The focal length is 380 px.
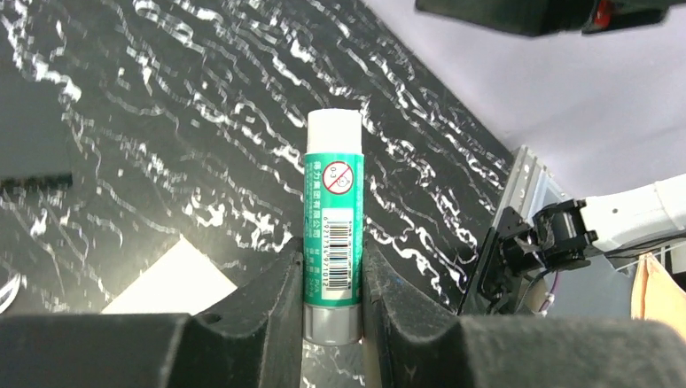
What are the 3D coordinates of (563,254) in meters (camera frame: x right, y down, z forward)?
(0.299, 0.082, 0.518)

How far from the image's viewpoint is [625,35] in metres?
0.607

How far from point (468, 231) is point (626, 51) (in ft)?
1.276

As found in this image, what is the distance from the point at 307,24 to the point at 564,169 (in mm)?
591

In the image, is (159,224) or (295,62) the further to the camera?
(295,62)

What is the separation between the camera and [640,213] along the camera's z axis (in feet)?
1.492

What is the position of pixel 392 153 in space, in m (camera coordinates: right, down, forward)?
(0.076, -0.062, 0.593)

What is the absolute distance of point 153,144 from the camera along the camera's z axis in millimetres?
404

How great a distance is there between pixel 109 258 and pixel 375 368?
333 millimetres

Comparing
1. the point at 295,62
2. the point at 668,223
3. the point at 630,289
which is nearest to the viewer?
the point at 668,223

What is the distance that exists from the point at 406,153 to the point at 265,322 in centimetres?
56.0

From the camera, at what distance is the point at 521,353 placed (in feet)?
0.104

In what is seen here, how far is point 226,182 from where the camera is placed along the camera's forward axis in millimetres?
429

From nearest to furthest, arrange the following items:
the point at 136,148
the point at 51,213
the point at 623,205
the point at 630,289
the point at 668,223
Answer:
the point at 51,213, the point at 136,148, the point at 668,223, the point at 623,205, the point at 630,289

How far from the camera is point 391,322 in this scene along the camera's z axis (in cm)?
7.0

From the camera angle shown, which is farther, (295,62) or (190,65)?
(295,62)

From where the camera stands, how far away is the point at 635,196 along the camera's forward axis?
46.3 centimetres

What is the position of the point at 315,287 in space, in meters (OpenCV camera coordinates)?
(-0.009, 0.029, 0.118)

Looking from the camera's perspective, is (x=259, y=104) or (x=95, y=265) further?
(x=259, y=104)

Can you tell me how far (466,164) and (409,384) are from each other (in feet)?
2.184

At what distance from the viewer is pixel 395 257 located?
51.0 centimetres

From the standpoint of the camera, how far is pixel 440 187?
61.7cm

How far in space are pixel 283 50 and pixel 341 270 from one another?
0.515 metres
